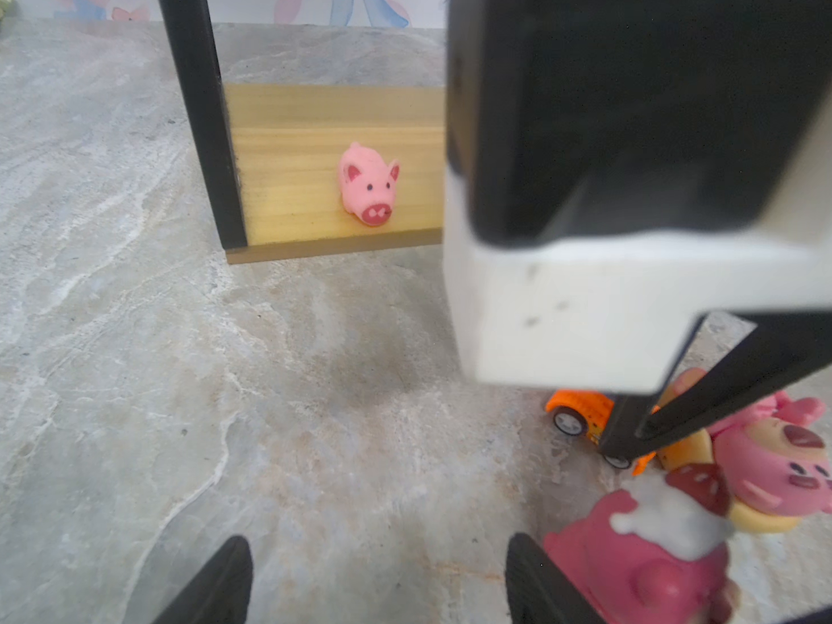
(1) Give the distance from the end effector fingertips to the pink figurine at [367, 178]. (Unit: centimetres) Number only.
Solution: 17.5
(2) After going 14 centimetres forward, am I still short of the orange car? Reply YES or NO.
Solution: NO.
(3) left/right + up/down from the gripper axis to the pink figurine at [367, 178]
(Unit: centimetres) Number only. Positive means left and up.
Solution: 0.4, 6.5
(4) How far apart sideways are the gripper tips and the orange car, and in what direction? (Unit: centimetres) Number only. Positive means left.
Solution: -8.5
